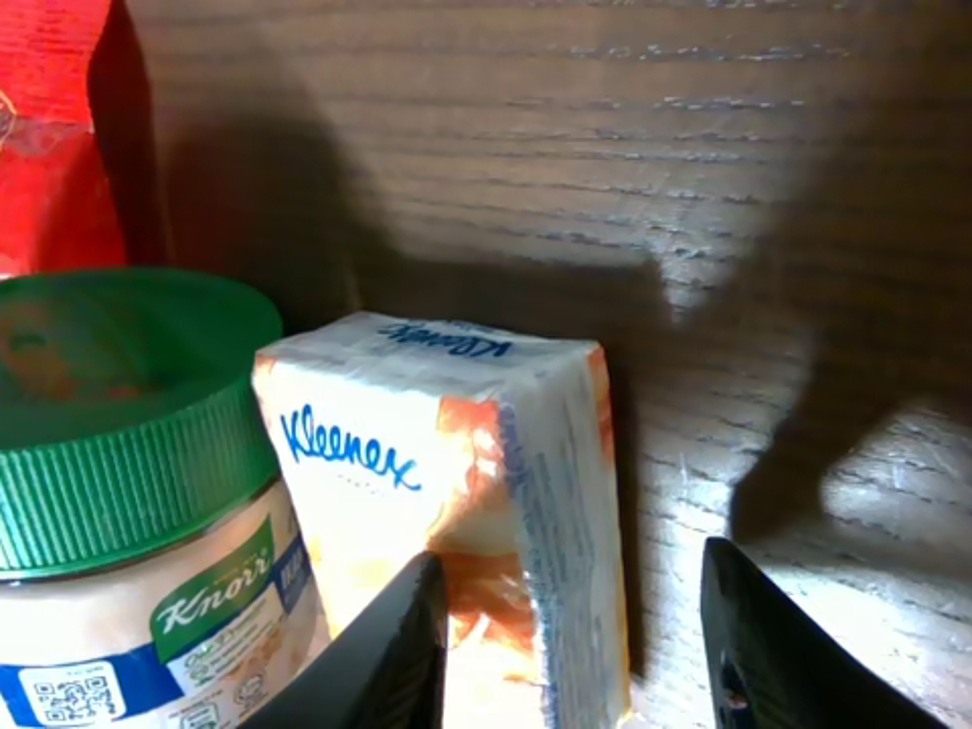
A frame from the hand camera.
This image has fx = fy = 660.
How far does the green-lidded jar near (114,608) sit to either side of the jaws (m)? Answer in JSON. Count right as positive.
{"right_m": -0.069}
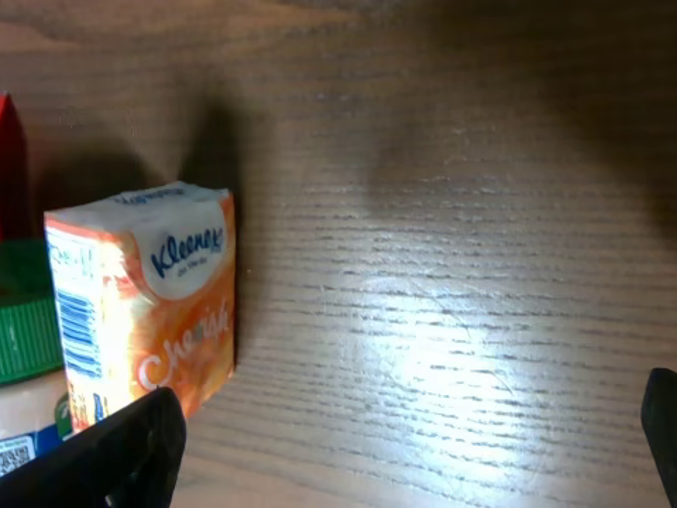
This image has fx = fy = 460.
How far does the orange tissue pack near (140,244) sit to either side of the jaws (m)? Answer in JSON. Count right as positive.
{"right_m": -0.067}
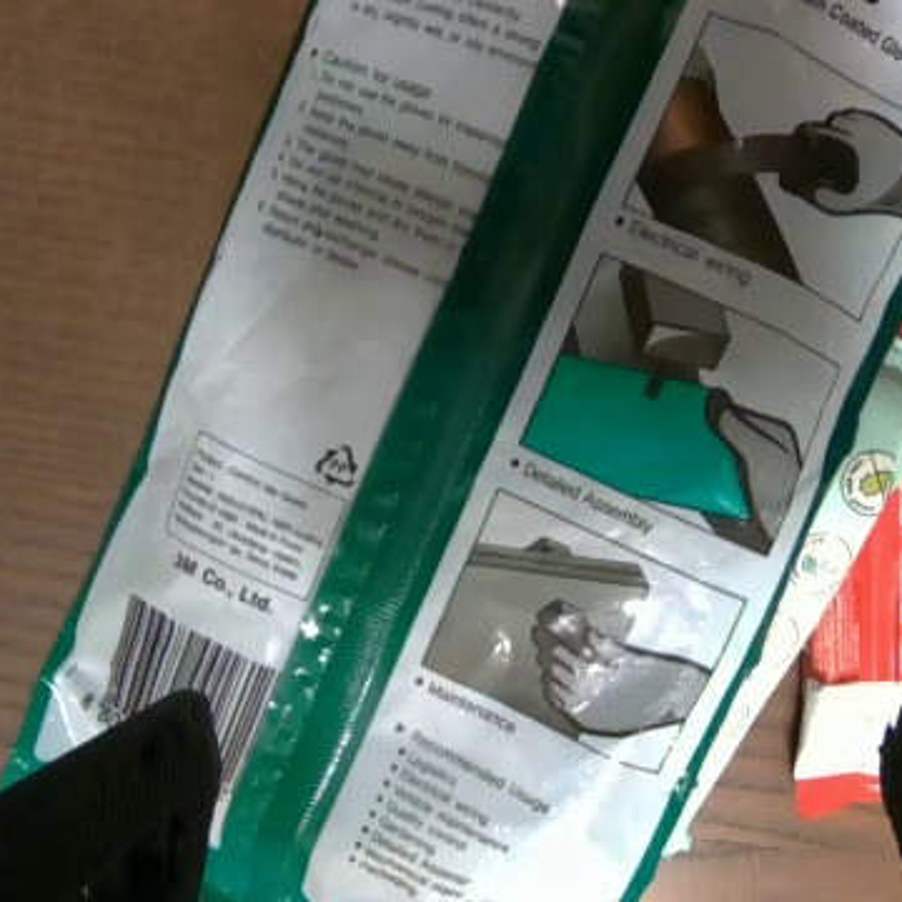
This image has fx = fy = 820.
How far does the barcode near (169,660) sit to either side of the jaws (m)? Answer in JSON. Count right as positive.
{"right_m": -0.074}
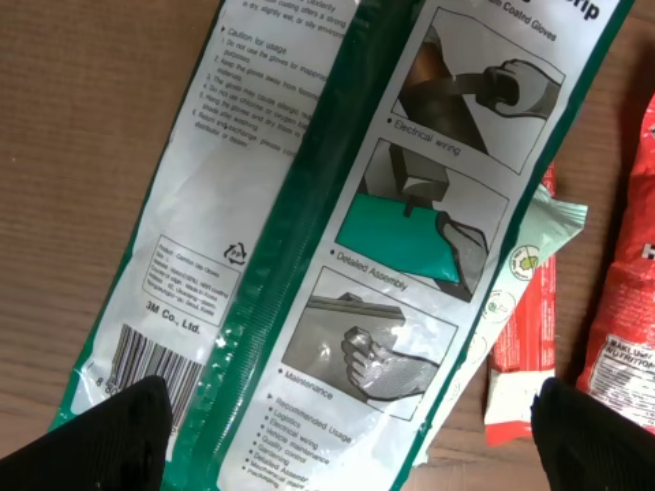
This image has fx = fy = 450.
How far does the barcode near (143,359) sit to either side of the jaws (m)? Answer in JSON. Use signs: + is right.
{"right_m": -0.074}
